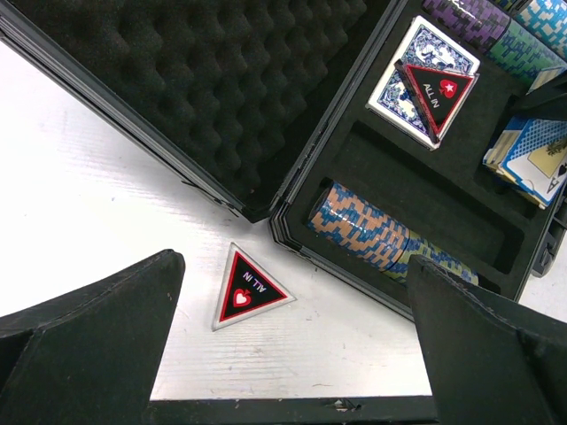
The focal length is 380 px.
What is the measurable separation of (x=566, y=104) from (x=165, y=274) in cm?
25.6

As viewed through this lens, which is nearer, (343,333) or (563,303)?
(343,333)

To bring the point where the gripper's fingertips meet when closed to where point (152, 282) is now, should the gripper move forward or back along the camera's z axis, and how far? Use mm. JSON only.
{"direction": "back", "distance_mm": 25}

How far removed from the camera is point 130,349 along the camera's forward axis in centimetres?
10.9

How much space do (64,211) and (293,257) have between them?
0.18 m

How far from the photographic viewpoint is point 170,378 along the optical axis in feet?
0.97

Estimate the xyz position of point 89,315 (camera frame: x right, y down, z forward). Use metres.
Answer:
(-0.044, 0.023, 0.089)

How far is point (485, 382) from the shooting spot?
0.262 feet

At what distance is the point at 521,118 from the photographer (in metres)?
0.29

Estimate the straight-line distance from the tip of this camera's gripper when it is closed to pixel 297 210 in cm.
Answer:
12.6

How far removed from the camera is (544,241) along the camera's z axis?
1.026 ft

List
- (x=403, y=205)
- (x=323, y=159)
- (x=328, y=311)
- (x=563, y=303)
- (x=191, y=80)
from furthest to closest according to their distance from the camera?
1. (x=563, y=303)
2. (x=328, y=311)
3. (x=403, y=205)
4. (x=323, y=159)
5. (x=191, y=80)

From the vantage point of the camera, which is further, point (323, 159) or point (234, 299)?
point (234, 299)

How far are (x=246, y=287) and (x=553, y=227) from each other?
0.30m

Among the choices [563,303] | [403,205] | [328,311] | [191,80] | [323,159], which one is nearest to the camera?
[191,80]

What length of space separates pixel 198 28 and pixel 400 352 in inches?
11.63

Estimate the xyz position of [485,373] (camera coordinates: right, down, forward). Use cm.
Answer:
(4.4, 3.5, 8.0)

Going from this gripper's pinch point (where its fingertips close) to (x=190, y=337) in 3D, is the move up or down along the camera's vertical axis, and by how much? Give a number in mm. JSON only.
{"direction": "down", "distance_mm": 78}

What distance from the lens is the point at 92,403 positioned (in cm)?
9.1

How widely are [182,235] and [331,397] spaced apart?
18.2 cm

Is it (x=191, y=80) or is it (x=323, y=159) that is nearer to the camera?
(x=191, y=80)

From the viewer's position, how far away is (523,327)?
7.3cm

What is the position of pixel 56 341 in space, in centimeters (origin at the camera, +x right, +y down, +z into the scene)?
(-4.5, 2.6, 7.8)

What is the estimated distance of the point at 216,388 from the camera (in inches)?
11.81

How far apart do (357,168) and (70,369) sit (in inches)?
9.91

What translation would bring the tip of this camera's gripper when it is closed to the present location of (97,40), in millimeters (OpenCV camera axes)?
(-84, -93, 20)

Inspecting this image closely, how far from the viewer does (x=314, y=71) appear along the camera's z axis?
28.0cm
